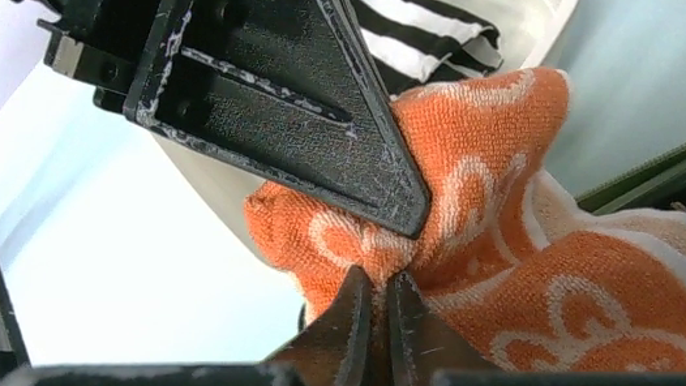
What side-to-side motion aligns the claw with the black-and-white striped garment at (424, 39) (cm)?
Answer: right by 3.1
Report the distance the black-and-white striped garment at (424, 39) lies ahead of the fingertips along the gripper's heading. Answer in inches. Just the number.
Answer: 9.4
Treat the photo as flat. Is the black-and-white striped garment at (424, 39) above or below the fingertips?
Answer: above
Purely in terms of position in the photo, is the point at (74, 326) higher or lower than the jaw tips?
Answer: lower
